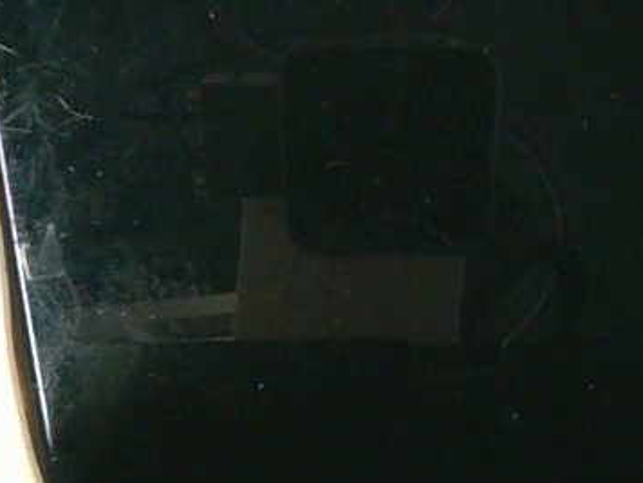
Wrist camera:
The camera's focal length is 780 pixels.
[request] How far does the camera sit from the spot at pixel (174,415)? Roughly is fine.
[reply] About 9cm from the camera.
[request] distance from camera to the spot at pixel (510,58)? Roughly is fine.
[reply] 8cm or so.
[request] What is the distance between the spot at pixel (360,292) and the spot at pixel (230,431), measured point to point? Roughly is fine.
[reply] The distance is about 2cm.
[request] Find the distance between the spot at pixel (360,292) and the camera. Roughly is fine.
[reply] 8cm or so.
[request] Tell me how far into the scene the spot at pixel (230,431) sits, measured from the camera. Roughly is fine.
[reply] 9cm from the camera.
